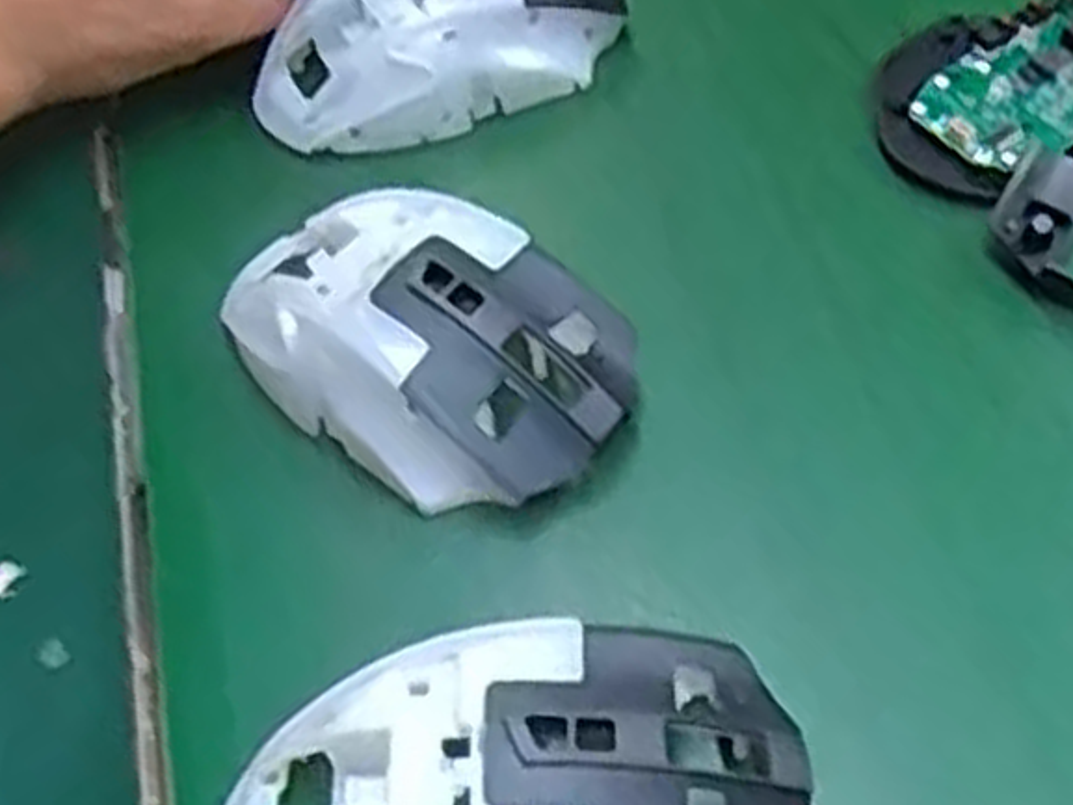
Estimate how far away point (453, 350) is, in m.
0.337
